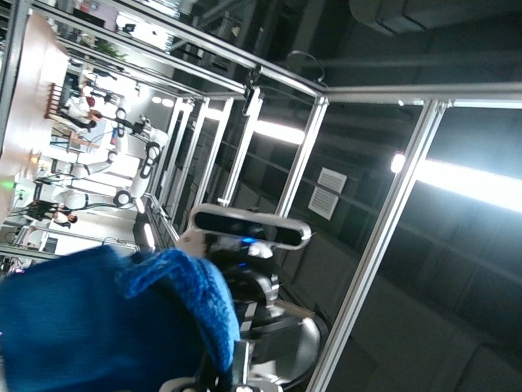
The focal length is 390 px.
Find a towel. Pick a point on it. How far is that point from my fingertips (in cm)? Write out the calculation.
Where the fingertips would meet: pixel (225, 377), depth: about 16.4 cm
Towel: pixel (94, 322), depth: about 15.5 cm
Forward = object depth - fingertip depth = 15.5 - 16.4 = -0.9 cm
Right of the fingertips: about -5.2 cm
Down from the fingertips: about -2.6 cm
Straight-line distance = sqrt(forward^2 + right^2 + down^2) = sqrt((-0.9)^2 + (-5.2)^2 + (-2.6)^2) = 5.9 cm
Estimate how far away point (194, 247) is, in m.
0.414
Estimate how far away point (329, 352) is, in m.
1.141
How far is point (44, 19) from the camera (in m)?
1.899
